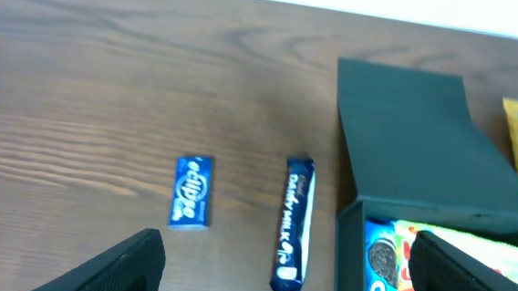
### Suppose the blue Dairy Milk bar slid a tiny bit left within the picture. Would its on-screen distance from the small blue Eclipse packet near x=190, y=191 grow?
no

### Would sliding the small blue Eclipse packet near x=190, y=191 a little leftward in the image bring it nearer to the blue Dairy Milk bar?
no

